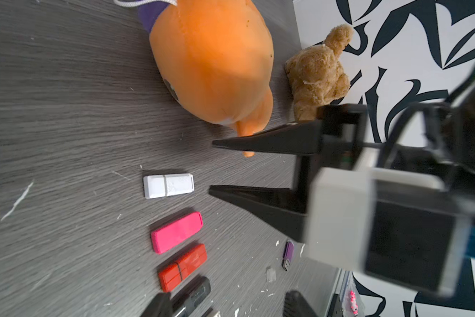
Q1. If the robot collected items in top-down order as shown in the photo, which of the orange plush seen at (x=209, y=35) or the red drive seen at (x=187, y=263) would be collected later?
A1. The red drive

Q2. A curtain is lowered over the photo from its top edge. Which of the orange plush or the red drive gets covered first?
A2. The orange plush

